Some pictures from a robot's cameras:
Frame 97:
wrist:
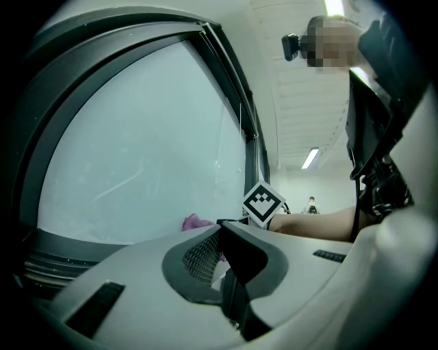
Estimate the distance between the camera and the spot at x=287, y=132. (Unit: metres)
2.10 metres
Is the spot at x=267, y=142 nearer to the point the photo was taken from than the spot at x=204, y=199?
nope
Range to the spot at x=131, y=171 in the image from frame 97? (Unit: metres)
0.15 metres
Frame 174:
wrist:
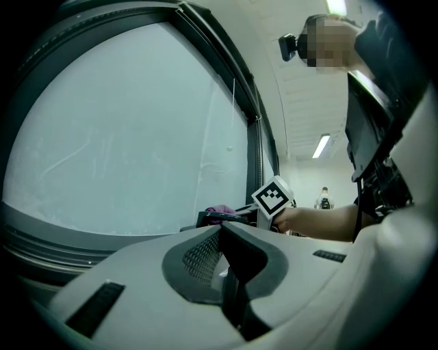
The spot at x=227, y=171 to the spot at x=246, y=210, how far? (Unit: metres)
0.22 metres
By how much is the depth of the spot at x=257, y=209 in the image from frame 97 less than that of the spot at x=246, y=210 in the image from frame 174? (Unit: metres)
0.06 metres
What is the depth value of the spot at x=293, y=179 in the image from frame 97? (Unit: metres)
3.36 metres
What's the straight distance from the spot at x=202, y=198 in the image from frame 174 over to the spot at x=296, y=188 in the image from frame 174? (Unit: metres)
3.81 metres
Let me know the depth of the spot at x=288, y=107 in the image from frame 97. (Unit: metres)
1.51 metres
